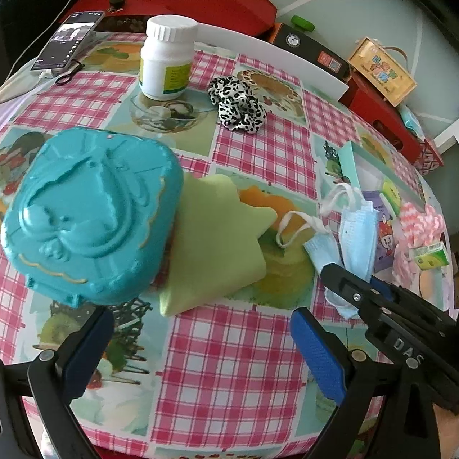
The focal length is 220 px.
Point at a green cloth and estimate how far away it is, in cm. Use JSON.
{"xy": [220, 248], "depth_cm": 14.3}
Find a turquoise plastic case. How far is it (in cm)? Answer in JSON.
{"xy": [90, 220], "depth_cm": 7.7}
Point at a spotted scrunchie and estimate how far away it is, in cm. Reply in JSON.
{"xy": [236, 103], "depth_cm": 19.3}
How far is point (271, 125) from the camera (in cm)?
23.7
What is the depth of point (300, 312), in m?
0.100
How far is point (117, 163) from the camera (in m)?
0.087
